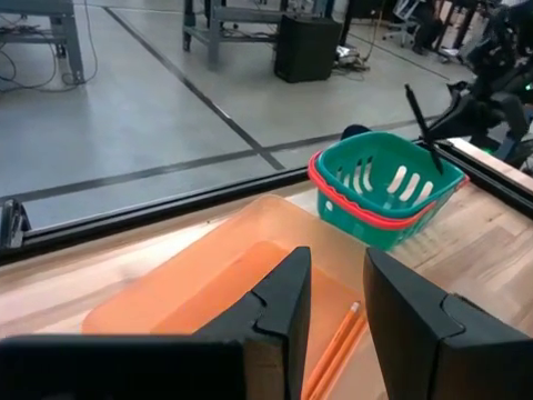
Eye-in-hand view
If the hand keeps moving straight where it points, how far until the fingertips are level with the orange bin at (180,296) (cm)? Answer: Counting only the direction the gripper points, the orange bin at (180,296) is ahead of the jaw tips by 22 cm.
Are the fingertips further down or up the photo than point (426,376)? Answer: The fingertips are further up in the photo.
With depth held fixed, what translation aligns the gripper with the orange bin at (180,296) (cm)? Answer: The lateral and vertical move bringing the gripper in line with the orange bin at (180,296) is 14 cm to the left and 16 cm down.
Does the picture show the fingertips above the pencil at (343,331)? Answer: Yes.
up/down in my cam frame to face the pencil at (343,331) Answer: In the wrist camera image, pointing straight at the pencil at (343,331) requires the gripper to move down.
